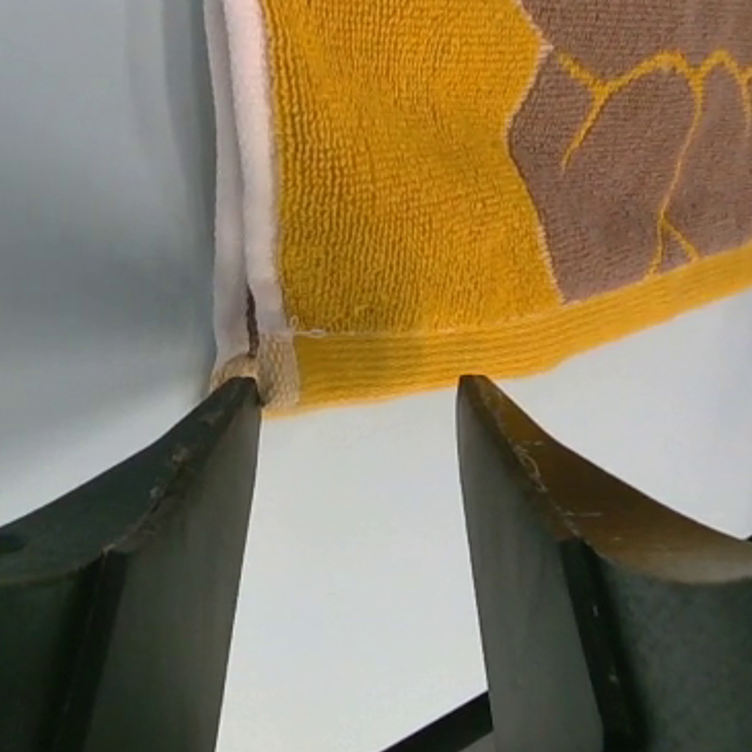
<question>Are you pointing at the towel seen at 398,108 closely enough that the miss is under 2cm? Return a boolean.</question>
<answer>False</answer>
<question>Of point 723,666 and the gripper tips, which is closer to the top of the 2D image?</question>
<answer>The gripper tips</answer>
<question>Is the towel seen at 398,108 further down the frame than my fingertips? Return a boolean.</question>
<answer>False</answer>
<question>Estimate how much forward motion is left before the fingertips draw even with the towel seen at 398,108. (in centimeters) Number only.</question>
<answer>4.0</answer>
